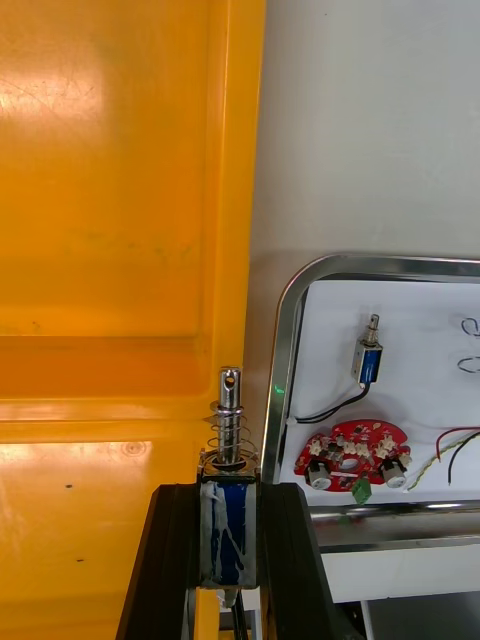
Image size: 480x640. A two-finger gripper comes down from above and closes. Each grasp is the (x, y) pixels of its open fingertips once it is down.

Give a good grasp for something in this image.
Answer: [[339, 357], [387, 356]]

